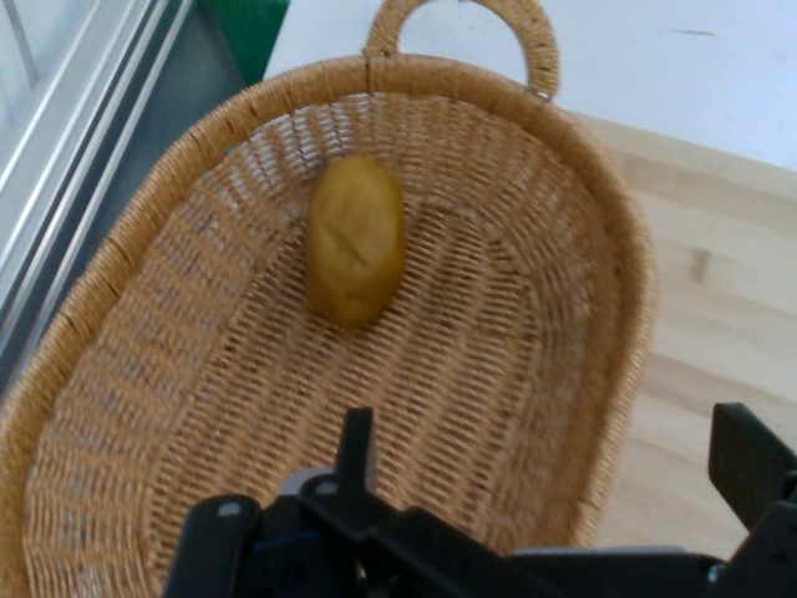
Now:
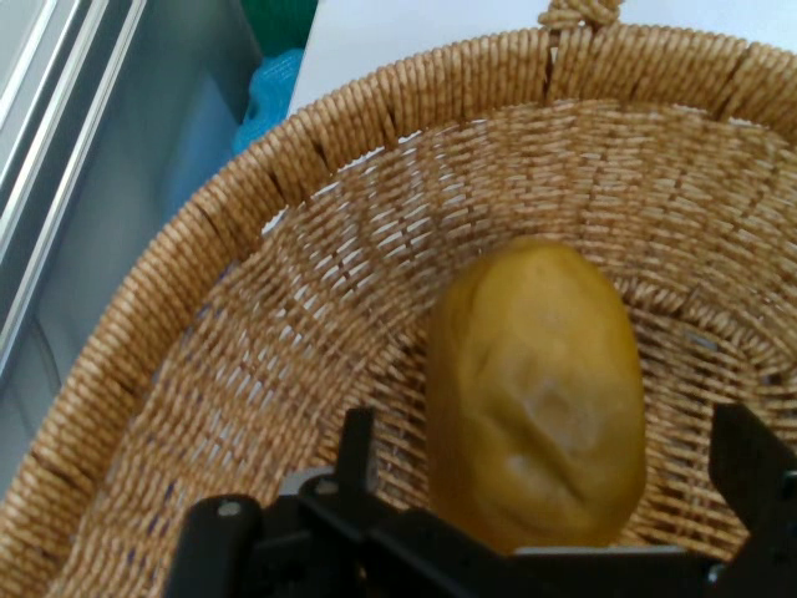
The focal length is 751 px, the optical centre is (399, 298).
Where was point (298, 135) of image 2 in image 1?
[241, 102]
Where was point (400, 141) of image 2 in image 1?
[296, 111]
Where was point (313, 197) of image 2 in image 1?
[250, 139]
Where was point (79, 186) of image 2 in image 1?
[120, 170]
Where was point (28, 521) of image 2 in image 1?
[104, 268]
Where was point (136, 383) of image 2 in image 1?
[156, 218]
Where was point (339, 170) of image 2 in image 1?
[264, 125]
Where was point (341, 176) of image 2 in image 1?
[266, 129]
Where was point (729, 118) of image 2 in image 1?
[458, 101]
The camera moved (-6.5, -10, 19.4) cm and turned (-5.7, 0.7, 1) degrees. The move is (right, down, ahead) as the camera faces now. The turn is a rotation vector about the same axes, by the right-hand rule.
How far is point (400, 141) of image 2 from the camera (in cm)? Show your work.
In image 1: (296, 111)
Lens distortion: small
With the camera's turn undone = (296, 111) rotated by (5.7, -0.7, -1) degrees = (279, 31)
Disparity in x = 279 - 400 = -121 px
Pixels from centre = 279 - 399 = -120 px
Depth = (focal length * move right - pixels from centre * move ahead) / disparity = (751 * (-6.5) - (-120) * 19.4) / (-121) = (-4881.5 - (-2328)) / (-121) = -2553.5 / (-121) = 21.1 cm
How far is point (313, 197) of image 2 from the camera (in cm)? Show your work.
In image 1: (250, 139)
Lens distortion: small
With the camera's turn undone = (250, 139) rotated by (5.7, -0.7, -1) degrees = (233, 61)
Disparity in y = 61 - 197 = -136 px
Pixels from centre = 61 - 298 = -237 px
Depth = (focal length * move down - pixels from centre * move ahead) / disparity = (751 * (-10) - (-237) * 19.4) / (-136) = (-7510 - (-4597.8)) / (-136) = -2912.2 / (-136) = 21.4 cm
